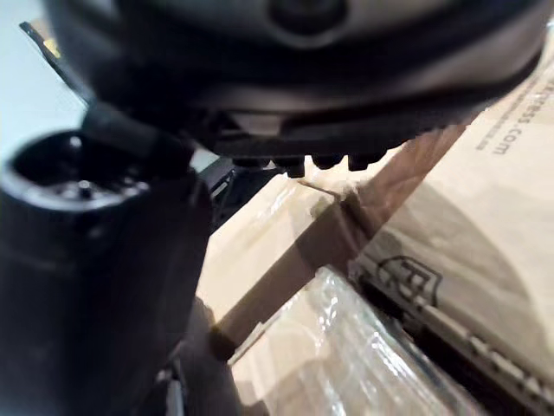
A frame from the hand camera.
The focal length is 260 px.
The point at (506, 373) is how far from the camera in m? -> 0.087 metres
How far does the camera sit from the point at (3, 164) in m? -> 0.045 metres
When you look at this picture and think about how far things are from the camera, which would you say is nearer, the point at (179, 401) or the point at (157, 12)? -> the point at (157, 12)
